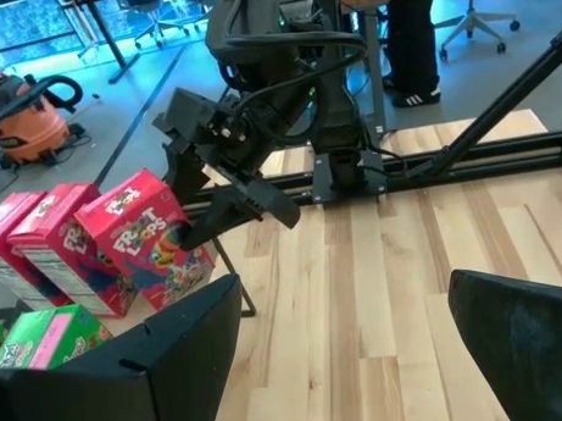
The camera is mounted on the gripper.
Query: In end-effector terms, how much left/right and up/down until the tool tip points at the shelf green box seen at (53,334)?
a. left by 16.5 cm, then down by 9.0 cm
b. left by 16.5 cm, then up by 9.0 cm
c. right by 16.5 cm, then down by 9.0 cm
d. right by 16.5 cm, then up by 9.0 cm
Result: a
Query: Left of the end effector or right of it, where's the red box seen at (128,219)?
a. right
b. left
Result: b
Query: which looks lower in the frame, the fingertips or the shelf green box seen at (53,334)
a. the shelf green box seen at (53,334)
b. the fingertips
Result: a
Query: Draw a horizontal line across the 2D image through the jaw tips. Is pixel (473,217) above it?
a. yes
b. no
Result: a
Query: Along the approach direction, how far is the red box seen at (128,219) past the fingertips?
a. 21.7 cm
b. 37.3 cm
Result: a
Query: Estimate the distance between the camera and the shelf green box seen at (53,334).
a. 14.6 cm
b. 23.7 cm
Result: b
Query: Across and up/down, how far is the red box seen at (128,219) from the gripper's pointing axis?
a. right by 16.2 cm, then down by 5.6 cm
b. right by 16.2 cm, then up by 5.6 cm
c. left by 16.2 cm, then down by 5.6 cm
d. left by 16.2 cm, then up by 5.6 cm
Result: c
